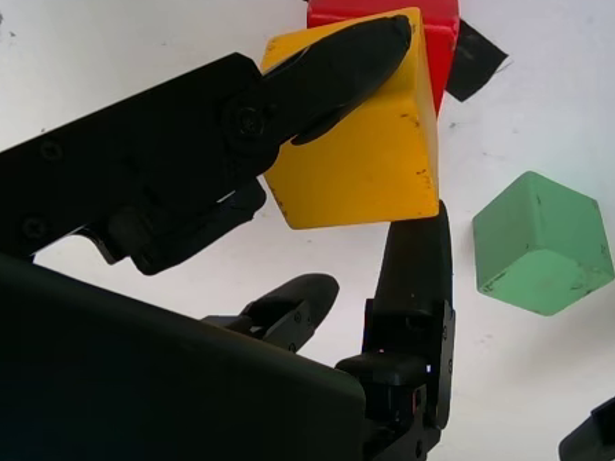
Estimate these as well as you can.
Would the green block go between two walls 2.9 cm apart?
[A] Yes [B] No
Answer: B
Where along the depth axis is the green block, counting from the camera?
[A] 44.1 cm [B] 24.2 cm
Answer: B
